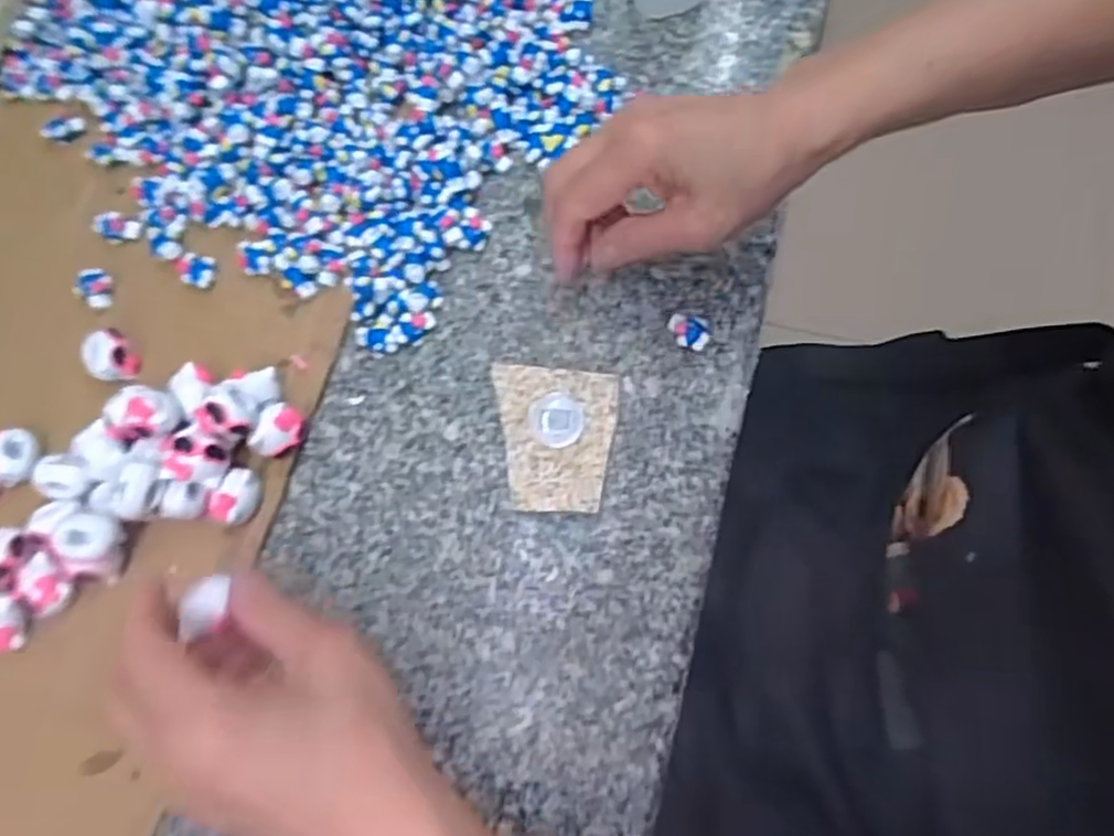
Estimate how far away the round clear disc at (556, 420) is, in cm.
36.9
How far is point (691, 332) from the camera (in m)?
0.38
